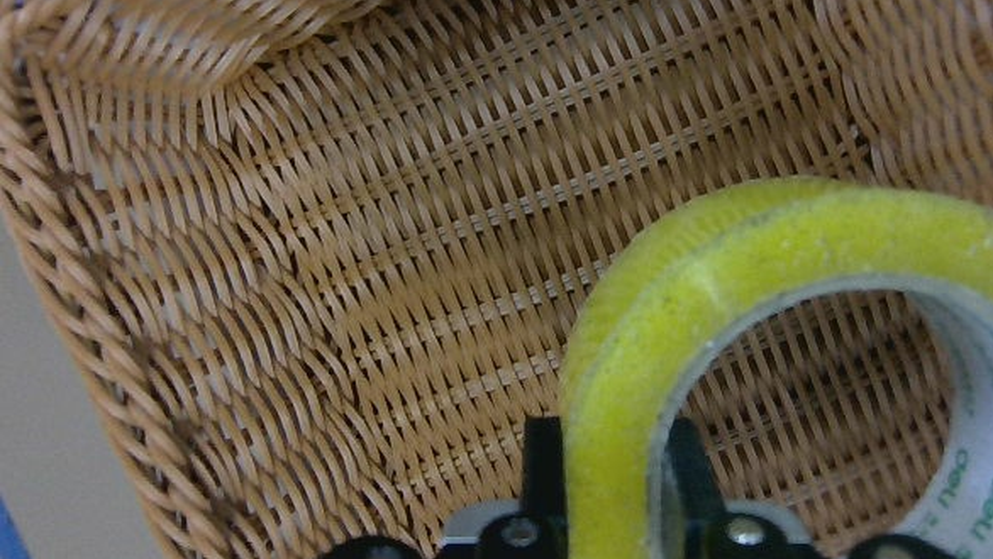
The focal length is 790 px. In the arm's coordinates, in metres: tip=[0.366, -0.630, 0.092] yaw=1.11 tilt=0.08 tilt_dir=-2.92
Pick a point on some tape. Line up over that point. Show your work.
Tape: at (732, 260)
Going straight down, the gripper lands at: (607, 469)
Gap right in the image ≈ 0.020 m
Gap up in the image ≈ 0.048 m
Image right, in the arm's axes = (cos(yaw), sin(yaw)) = (cos(1.11), sin(1.11)) = (0.445, 0.896)
Image up, in the arm's axes = (-sin(yaw), cos(yaw)) = (-0.896, 0.445)
Move = gap right * image right + gap up * image up = 0.020 * (0.445, 0.896) + 0.048 * (-0.896, 0.445) = (-0.034, 0.039) m
Target = tip + move = (0.366, -0.630) + (-0.034, 0.039) = (0.332, -0.591) m
Distance to move = sqrt((-0.034)^2 + 0.039^2) = 0.052 m
Lined up before the move (within 0.02 m)? 0.052 >= 0.02, so no
